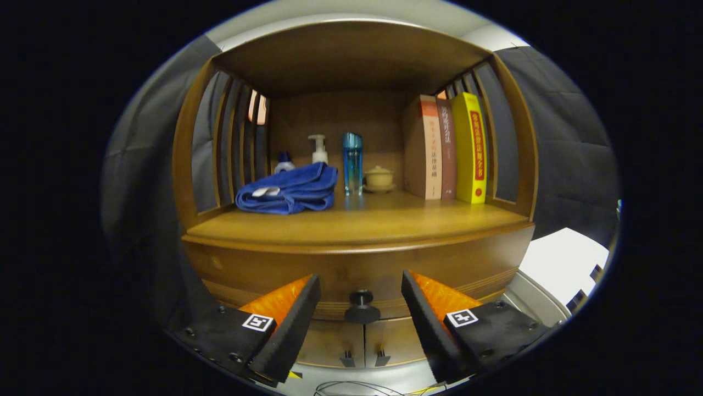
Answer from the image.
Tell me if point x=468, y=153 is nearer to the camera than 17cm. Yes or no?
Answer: No.
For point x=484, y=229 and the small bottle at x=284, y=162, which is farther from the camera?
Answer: small bottle at x=284, y=162
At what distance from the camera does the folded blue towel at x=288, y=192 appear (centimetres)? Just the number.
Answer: 28.9
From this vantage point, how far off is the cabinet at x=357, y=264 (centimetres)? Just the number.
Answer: 17.5
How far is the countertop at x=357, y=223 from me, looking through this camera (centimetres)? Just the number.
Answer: 24.1
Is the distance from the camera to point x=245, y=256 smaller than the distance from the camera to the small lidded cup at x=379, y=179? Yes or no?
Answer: Yes.
